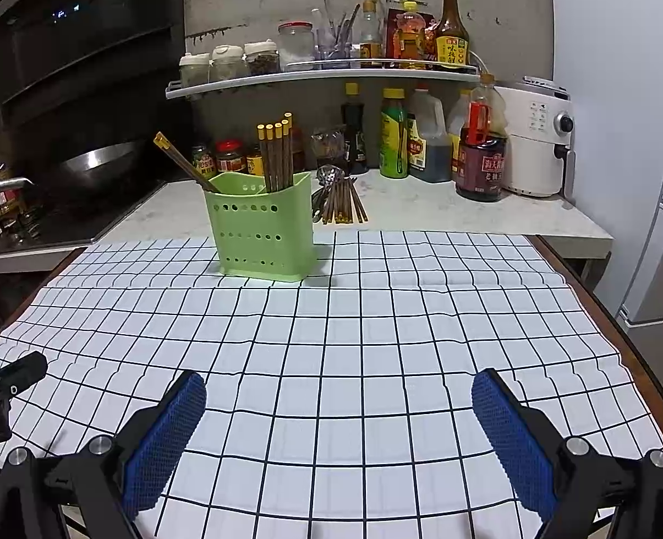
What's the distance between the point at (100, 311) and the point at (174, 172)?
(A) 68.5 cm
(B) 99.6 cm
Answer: (A) 68.5 cm
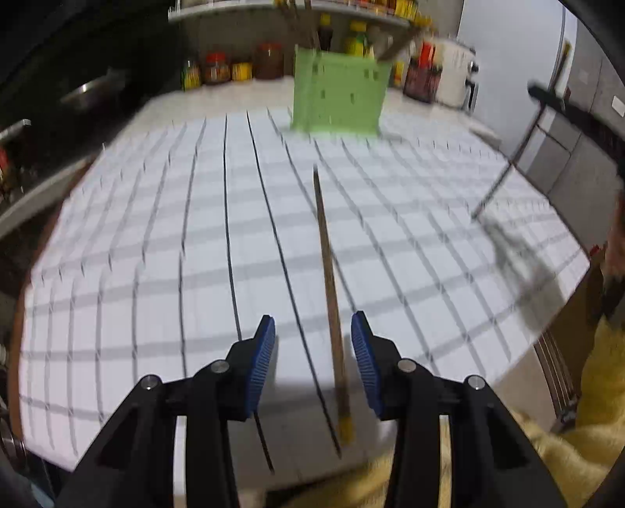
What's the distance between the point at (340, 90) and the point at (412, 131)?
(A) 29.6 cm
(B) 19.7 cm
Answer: (B) 19.7 cm
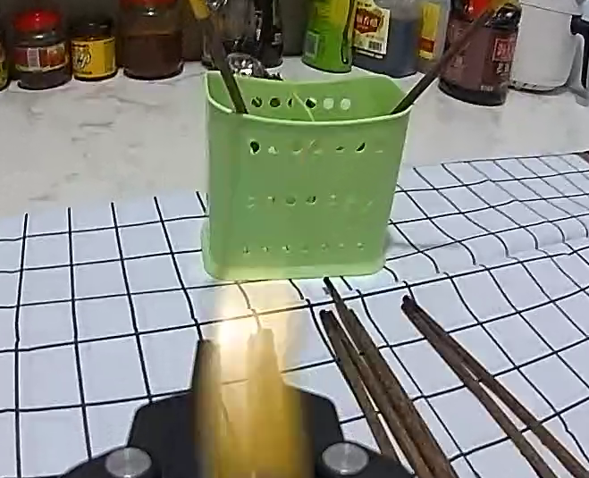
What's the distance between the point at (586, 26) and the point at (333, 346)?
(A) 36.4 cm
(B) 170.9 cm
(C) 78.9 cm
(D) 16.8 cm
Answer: (C) 78.9 cm
